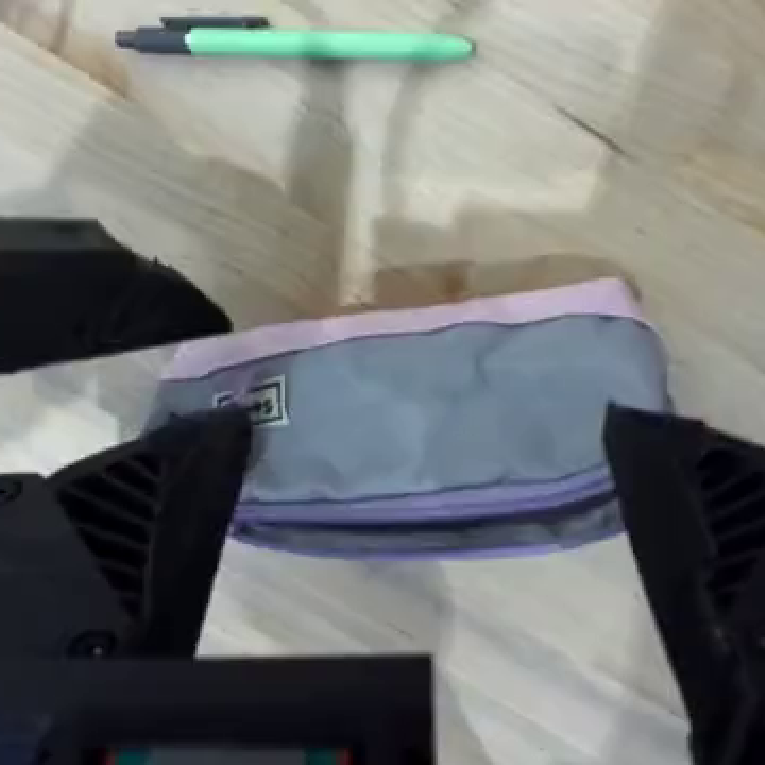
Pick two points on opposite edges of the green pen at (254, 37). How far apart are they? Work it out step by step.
Actual size ~ 14.6 cm
Edges: (115, 34), (472, 42)
Size in pixels = sqrt((472 - 115)**2 + (42 - 34)**2) = 357 px
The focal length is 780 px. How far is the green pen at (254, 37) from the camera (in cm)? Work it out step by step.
Distance = focal length * actual size / size in pixels = 780 * 14.6 / 357 = 31.9 cm
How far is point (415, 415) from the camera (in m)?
0.293
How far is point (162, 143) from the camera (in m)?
0.338
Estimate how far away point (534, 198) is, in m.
0.314
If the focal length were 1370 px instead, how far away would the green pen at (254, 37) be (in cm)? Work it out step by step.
Distance = focal length * actual size / size in pixels = 1370 * 14.6 / 357 = 56.0 cm
